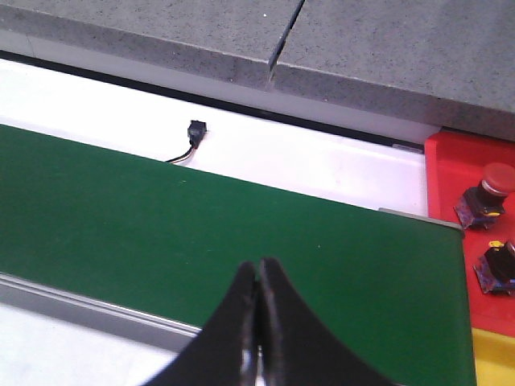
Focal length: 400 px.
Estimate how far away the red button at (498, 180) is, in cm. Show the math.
Real span ≈ 3.3 cm
Opposite edges: (498, 162), (498, 193)
Span in the image = 193 - 162 = 31 px
Depth = focal length × real span / span in the image = 400 × 3.3 / 31 = 42.6 cm
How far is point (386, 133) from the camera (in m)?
0.525
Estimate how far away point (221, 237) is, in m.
0.343
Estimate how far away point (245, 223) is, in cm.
35.3
